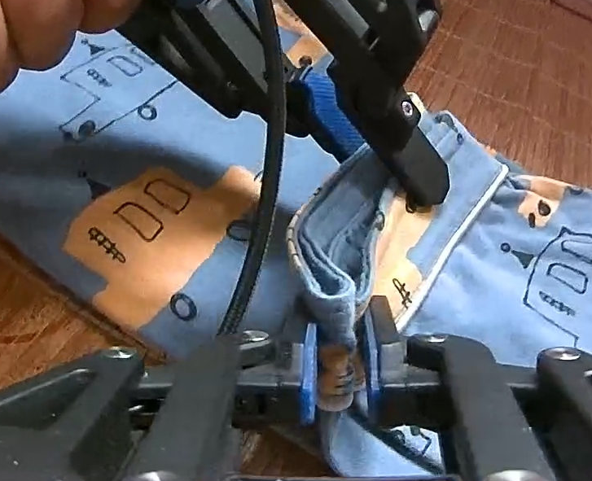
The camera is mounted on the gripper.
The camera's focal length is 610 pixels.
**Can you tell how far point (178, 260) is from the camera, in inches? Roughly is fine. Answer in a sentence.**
I'd estimate 8 inches.

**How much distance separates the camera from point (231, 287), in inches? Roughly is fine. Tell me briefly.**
Approximately 8 inches.

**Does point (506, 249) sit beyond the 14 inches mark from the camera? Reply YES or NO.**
NO

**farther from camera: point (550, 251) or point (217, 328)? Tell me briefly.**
point (550, 251)

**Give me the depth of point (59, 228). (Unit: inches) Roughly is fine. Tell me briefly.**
Looks like 7 inches.

